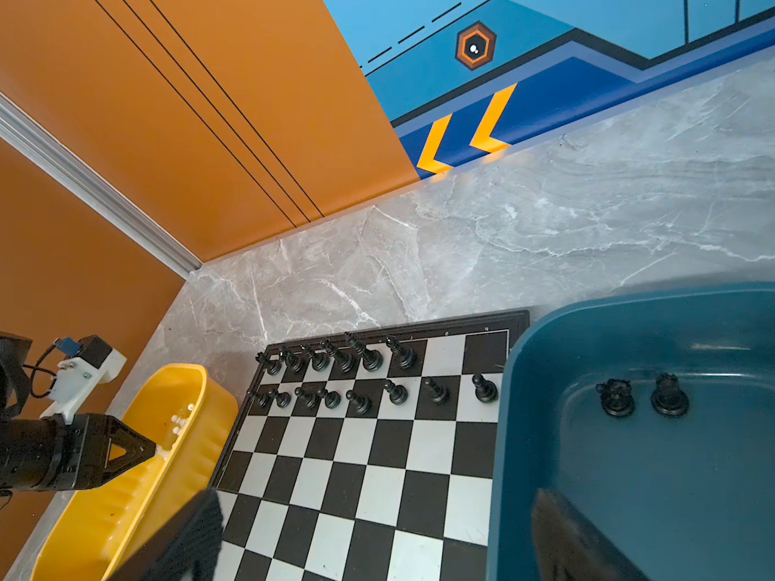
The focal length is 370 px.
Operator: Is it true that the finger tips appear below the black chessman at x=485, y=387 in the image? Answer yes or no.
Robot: Yes
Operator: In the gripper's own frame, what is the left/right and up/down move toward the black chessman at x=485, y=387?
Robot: Right: 81 millimeters and down: 88 millimeters
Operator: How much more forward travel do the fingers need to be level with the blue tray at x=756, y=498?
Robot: 60 millimeters
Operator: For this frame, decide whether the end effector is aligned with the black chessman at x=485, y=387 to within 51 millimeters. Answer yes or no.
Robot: No
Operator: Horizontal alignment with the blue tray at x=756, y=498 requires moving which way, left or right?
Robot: Right
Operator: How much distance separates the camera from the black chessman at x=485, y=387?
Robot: 266 millimeters
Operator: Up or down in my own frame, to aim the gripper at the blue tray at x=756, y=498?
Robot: Down
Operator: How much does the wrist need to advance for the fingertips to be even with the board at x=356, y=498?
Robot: 129 millimeters
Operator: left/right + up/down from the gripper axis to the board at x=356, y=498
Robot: Left: 12 millimeters and down: 172 millimeters
